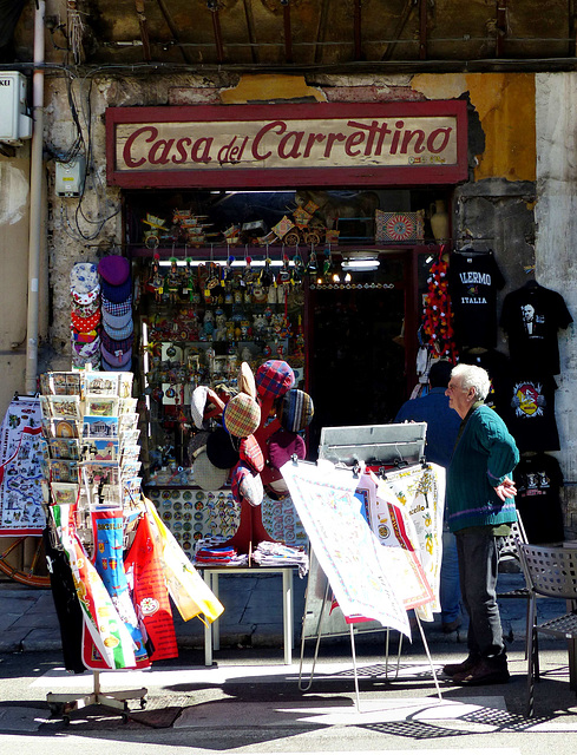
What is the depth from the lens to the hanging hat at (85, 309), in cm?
910.2
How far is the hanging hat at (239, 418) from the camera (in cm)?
637.5
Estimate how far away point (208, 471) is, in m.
6.66
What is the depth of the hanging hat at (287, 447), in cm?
672.7
